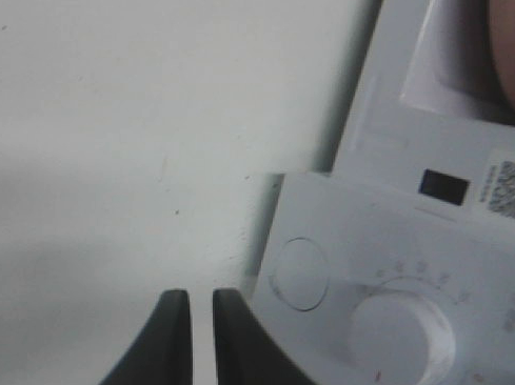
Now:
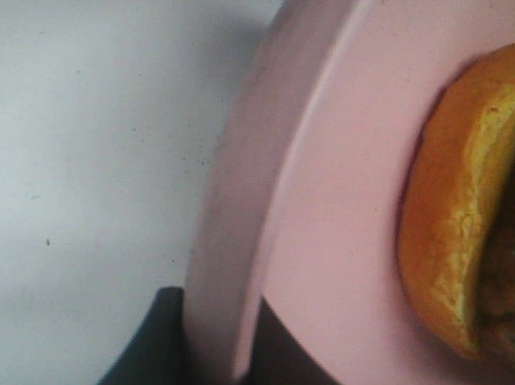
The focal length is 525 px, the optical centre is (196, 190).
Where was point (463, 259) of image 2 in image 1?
out of view
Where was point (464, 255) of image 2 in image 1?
out of view
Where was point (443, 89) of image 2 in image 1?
out of view
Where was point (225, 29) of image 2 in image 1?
out of view
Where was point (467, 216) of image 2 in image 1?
out of view
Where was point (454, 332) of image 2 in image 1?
out of view
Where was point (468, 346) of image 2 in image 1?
out of view
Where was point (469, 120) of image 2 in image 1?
out of view
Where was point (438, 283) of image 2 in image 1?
out of view
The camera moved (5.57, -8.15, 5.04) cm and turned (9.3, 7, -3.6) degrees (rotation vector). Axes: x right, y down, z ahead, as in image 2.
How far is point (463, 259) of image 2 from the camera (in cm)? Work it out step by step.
Same point in image 1: out of view, so can't triangulate
Estimated depth ≈ 14.1 cm
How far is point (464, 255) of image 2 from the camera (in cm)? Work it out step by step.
Same point in image 1: out of view, so can't triangulate
Estimated depth ≈ 14.1 cm
